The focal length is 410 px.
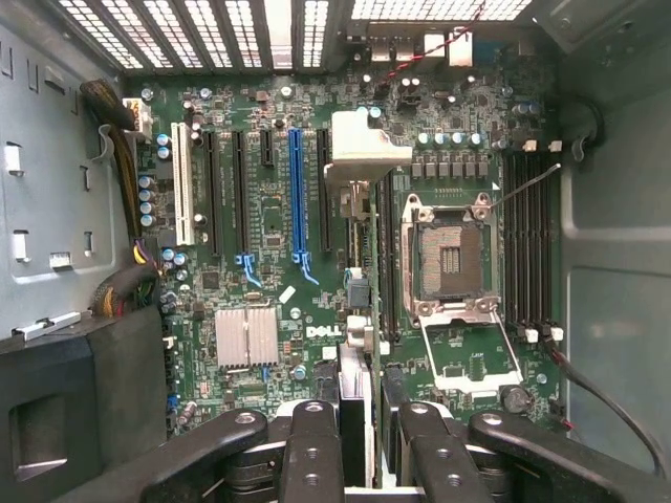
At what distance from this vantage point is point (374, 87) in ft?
1.014

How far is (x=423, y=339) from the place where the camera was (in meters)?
0.321

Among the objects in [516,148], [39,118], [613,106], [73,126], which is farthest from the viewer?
[516,148]

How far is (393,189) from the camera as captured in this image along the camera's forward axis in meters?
0.312

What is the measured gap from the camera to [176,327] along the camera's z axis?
0.304 metres

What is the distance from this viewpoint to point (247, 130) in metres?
0.304

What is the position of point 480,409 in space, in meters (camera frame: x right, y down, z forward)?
(0.117, 0.122, 0.328)

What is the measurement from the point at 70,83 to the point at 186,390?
0.215 metres

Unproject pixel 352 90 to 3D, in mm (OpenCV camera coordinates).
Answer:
(14, -125, 309)

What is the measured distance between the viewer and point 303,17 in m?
0.228

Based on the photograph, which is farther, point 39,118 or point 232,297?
point 232,297

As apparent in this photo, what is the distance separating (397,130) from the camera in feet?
1.022

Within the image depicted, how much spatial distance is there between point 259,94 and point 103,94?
10.8 cm

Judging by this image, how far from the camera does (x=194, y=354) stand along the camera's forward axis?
30.6 cm

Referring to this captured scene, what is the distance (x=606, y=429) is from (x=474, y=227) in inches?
6.63

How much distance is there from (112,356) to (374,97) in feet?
0.801

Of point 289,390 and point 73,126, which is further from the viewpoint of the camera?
point 289,390
